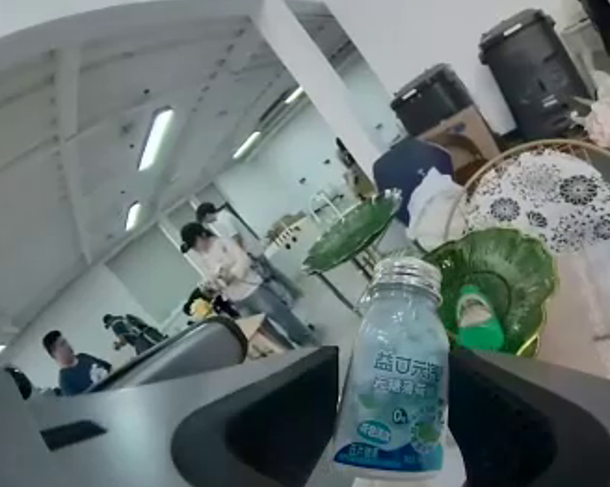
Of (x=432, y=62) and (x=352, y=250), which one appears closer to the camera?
(x=352, y=250)

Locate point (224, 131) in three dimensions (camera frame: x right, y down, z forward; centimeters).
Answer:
(-151.2, -194.2, 495.8)

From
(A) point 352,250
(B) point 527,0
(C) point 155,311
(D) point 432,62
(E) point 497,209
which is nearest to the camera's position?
(A) point 352,250

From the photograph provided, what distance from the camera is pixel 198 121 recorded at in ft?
13.028

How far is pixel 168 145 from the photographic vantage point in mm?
3970

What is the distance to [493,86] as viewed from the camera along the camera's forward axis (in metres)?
1.883

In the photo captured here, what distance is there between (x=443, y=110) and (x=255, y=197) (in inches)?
204.74

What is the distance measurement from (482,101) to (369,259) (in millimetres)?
1831

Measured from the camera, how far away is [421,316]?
95 millimetres

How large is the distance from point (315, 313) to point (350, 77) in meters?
4.103

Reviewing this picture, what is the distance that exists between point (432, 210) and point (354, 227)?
855mm

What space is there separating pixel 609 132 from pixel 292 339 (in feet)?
9.324

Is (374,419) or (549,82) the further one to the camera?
(549,82)

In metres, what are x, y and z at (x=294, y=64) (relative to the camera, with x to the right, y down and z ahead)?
(-0.157, -1.429, 2.071)

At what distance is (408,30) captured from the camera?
205.4cm

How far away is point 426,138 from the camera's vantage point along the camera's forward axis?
1.842m

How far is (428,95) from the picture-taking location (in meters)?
1.767

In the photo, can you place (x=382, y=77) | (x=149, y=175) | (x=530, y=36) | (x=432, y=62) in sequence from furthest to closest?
1. (x=149, y=175)
2. (x=382, y=77)
3. (x=432, y=62)
4. (x=530, y=36)

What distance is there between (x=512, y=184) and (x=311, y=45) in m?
2.132

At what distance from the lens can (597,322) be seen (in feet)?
0.755

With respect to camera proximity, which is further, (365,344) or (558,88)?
(558,88)

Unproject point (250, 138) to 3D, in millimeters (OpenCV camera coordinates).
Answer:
(-1204, -2125, 5790)

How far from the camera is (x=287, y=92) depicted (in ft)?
16.593
